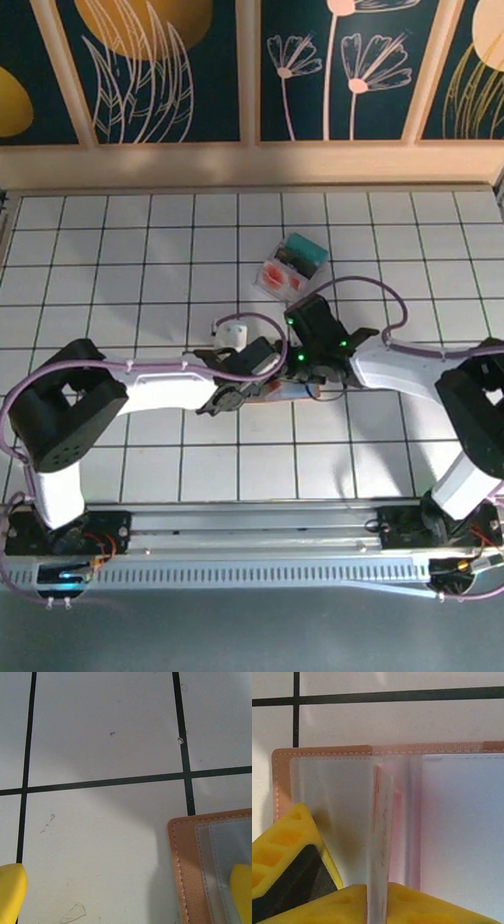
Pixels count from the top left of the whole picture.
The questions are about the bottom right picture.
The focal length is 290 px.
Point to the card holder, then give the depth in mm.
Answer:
(499, 833), 102 mm

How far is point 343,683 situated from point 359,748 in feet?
0.096

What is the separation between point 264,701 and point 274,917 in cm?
11.7

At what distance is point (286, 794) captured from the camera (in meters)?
0.145

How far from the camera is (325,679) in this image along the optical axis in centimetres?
12.8

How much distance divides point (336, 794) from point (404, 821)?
0.034 meters

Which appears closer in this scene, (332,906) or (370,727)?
(332,906)

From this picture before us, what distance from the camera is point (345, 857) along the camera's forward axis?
0.130 m

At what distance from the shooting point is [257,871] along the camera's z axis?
8.9cm

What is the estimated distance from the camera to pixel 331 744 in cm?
13.1

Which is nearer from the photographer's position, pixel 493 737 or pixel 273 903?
pixel 273 903

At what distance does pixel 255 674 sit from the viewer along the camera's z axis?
5.82 inches

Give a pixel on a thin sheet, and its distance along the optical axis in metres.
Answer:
[378,819], 0.116 metres

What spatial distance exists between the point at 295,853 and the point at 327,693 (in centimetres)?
7.4

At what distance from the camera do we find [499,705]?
97 mm

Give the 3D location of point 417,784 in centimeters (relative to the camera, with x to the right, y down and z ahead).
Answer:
(1.5, -0.5, 11.2)

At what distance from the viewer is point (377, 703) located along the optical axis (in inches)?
4.64

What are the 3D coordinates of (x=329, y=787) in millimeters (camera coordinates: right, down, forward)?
(-22, -5, 130)

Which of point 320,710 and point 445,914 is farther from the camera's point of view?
point 320,710
